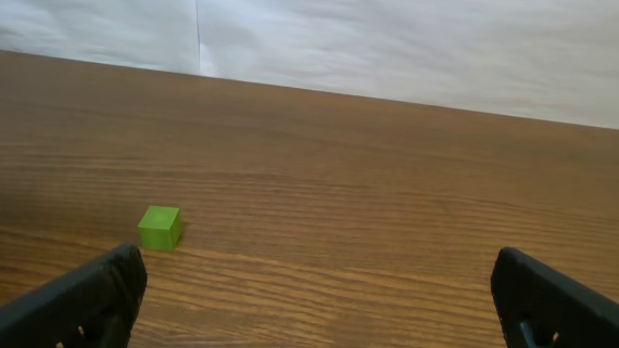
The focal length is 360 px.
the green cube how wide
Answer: 1.3 inches
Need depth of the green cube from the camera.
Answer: 11.7 inches
